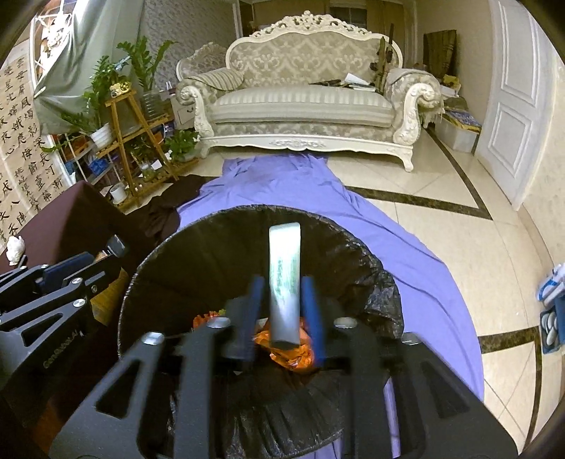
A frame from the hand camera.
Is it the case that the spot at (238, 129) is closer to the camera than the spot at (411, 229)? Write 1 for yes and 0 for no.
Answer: 0
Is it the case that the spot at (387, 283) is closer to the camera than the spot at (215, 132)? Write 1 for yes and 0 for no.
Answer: 1
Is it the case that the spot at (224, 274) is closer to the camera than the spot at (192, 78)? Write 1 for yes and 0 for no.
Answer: 1
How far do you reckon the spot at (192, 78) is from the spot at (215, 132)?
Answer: 0.48 m
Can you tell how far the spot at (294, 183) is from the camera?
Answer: 1.23 m
